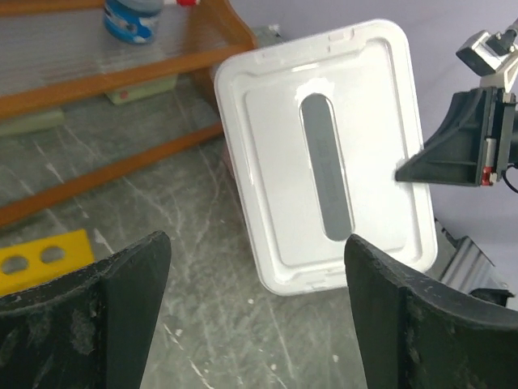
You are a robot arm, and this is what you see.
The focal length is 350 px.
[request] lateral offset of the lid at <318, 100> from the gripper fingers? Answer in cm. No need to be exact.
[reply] right by 6 centimetres
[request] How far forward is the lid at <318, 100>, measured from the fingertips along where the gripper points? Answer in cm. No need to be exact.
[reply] 24 centimetres
